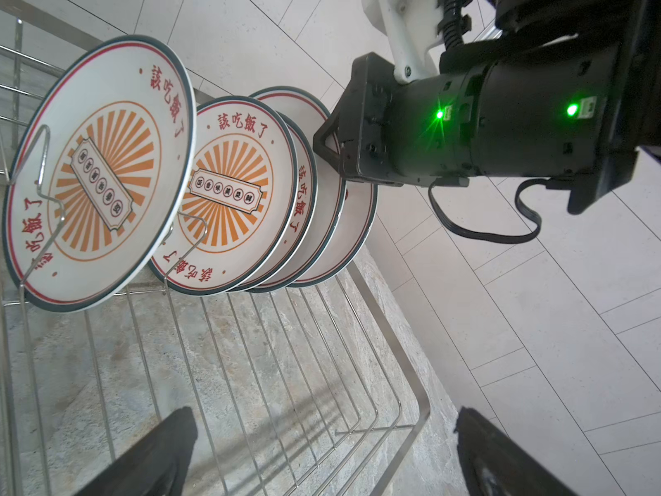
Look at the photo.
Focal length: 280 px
**Would the horizontal pixel coordinate of the centre be larger than that of the white plate at [116, 110]?**
Yes

**If a pan meant to centre the white plate at [116, 110] went the right way but far too far, which edge of the view would the white plate at [116, 110] drift toward, right or left?**
Right

